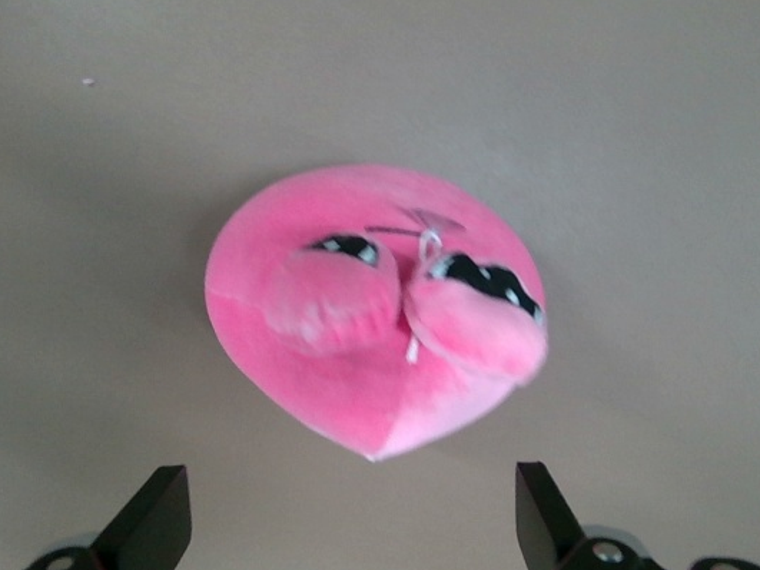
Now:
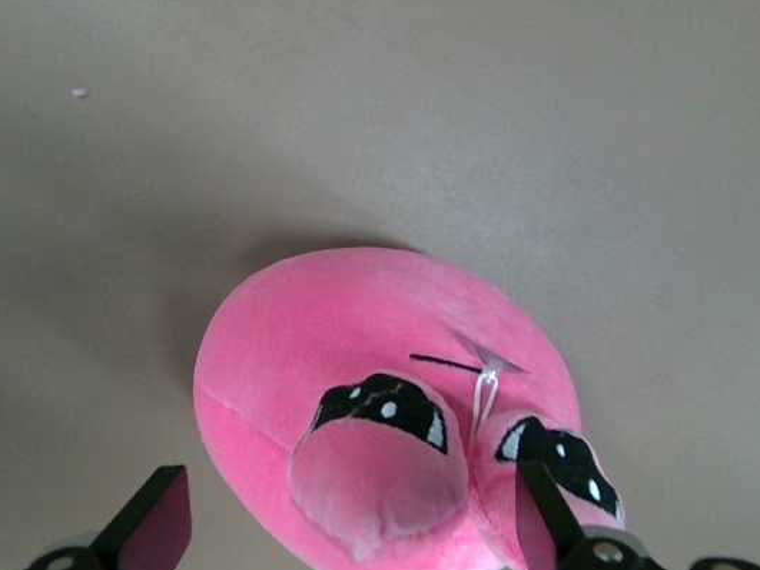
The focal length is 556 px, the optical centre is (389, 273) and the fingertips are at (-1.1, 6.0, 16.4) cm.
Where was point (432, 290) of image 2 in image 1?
[387, 183]
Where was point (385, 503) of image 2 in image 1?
[322, 295]
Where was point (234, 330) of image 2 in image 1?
[227, 240]
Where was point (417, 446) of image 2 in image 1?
[350, 260]
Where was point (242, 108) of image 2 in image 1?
[222, 73]
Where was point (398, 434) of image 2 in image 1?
[335, 255]
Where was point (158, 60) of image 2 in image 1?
[148, 44]
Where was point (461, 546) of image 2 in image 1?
[421, 369]
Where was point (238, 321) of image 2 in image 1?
[230, 232]
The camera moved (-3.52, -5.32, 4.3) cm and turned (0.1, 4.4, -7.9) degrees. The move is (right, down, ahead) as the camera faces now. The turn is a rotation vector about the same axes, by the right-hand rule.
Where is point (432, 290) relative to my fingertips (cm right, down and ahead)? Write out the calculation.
Match in image 1: (387, 183)
Lens distortion: small
Corrected for the turn = (387, 183) rotated by (-0.1, -4.4, 7.9) degrees = (357, 181)
Disparity in y = 181 - 290 = -109 px
Pixels from centre = 181 - 273 = -92 px
Depth = (focal length × move down - pixels from centre × move ahead) / disparity = (556 × (-5.32) - (-92) × 4.3) / (-109) = (-2957.92 - (-395.6)) / (-109) = -2562.32 / (-109) = 23.5 cm
Right of the camera = (x - centre x) × depth / focal length = (432 - 389) × 23.5 / 556 = 1.8 cm
Down from the camera = (y - centre y) × depth / focal length = (290 - 273) × 23.5 / 556 = 0.7 cm
Offset = (right, down, depth) - fingertips = (1.8, 0.7, 23.5) - (-1.1, 6.0, 16.4) = (2.9, -5.3, 7.1) cm
Between the fingers? no
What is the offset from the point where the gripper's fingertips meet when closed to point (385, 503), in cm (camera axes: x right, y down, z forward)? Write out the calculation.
Match in image 1: (322, 295)
Lens distortion: small
Corrected for the turn = (322, 295) rotated by (-0.1, -4.4, 7.9) degrees = (276, 284)
Disparity in y = 284 - 503 = -219 px
Pixels from centre = 284 - 273 = 11 px
Depth = (focal length × move down - pixels from centre × move ahead) / disparity = (556 × (-5.32) - 11 × 4.3) / (-219) = (-2957.92 - 47.3) / (-219) = -3005.22 / (-219) = 13.7 cm
Right of the camera = (x - centre x) × depth / focal length = (385 - 389) × 13.7 / 556 = -0.1 cm
Down from the camera = (y - centre y) × depth / focal length = (503 - 273) × 13.7 / 556 = 5.7 cm
Offset = (right, down, depth) - fingertips = (-0.1, 5.7, 13.7) - (-1.1, 6.0, 16.4) = (1.0, -0.3, -2.7) cm
Between the fingers? maybe
